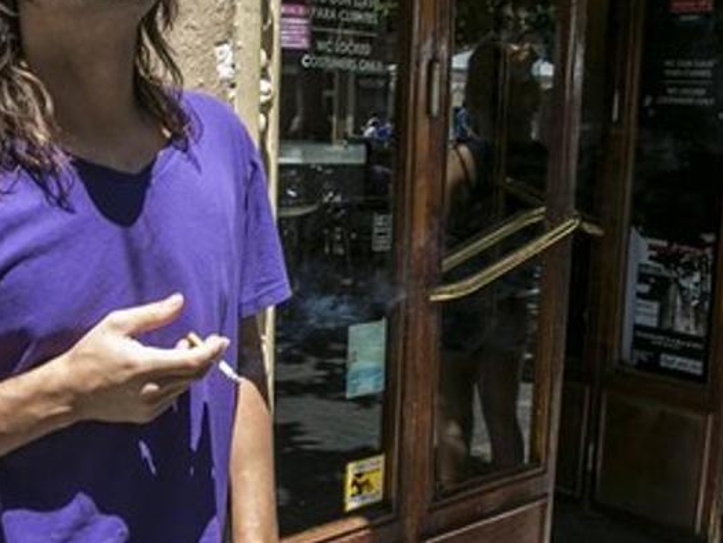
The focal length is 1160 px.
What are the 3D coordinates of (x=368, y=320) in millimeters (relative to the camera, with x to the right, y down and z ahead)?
(20, 141, 3345)

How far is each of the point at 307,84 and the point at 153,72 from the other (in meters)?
1.25

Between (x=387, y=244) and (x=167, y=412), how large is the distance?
1.77 meters

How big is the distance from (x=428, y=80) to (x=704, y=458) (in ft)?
8.26

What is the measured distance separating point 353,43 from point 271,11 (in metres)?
0.50

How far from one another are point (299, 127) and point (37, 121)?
61.4 inches

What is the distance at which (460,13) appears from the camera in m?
3.47

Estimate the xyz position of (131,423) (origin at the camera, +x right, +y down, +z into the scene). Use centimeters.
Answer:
(-31, 20, 155)

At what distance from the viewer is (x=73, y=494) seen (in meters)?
1.56

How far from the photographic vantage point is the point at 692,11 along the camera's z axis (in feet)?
16.3

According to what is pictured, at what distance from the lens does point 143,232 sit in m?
1.61

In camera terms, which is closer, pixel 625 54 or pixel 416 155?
pixel 416 155

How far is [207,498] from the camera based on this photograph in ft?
5.57

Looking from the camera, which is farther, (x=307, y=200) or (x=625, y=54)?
(x=625, y=54)

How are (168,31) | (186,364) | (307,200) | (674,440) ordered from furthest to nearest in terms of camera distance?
1. (674,440)
2. (307,200)
3. (168,31)
4. (186,364)

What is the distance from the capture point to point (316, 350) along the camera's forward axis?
323cm

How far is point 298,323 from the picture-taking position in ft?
10.4

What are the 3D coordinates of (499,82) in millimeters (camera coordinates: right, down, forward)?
(435, -596, 3671)

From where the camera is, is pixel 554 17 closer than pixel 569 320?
Yes

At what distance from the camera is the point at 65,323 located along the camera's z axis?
5.05 ft

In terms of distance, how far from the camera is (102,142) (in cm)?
165

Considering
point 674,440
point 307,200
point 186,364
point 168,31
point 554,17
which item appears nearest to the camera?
point 186,364

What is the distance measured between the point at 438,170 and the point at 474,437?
3.02ft
